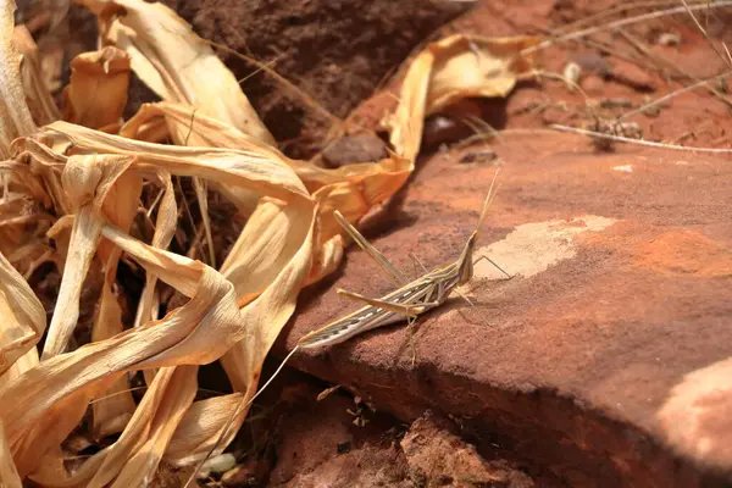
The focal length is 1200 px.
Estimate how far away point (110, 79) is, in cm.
35.6
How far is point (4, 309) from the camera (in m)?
0.300
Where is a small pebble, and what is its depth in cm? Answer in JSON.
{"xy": [354, 150], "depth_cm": 39.2}
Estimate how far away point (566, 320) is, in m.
0.271
